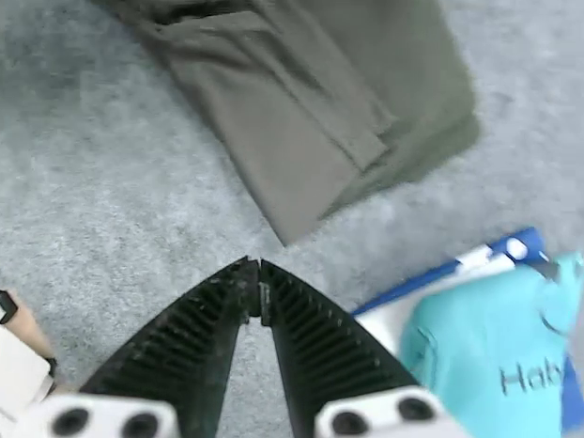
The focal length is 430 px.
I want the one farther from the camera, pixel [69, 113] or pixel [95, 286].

That's pixel [95, 286].

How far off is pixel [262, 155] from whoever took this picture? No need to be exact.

Pixel [262, 155] sits about 24 cm away.

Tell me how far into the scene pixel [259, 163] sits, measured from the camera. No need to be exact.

Roughly 24 cm.

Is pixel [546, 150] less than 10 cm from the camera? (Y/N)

N.

